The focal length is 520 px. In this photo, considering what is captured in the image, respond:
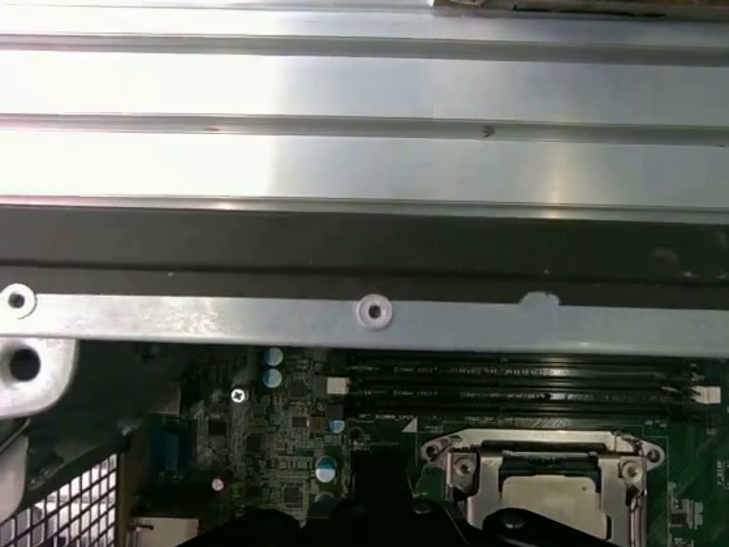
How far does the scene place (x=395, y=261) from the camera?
7.1 centimetres

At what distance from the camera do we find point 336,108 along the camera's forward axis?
0.25 m

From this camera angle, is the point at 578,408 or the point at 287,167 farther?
the point at 287,167

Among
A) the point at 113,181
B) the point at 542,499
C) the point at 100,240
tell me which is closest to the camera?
the point at 100,240

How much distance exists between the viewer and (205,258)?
70 mm

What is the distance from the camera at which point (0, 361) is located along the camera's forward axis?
0.07m

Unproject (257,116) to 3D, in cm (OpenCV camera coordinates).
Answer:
(-5.2, -7.6, 24.9)

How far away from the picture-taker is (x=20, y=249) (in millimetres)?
70

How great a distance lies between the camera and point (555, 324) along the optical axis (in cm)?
7.3

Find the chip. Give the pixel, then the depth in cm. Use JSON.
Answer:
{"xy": [551, 503], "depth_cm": 20.9}

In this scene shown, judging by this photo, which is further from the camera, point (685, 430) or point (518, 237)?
point (685, 430)

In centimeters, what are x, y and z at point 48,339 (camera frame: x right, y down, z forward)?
(-4.5, 0.9, 7.2)

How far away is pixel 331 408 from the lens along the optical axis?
0.654 ft

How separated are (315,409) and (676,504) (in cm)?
15.8

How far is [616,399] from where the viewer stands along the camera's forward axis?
0.22m

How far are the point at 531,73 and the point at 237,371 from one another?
198 mm

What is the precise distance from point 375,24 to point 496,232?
215 mm

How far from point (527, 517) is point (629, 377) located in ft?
0.44
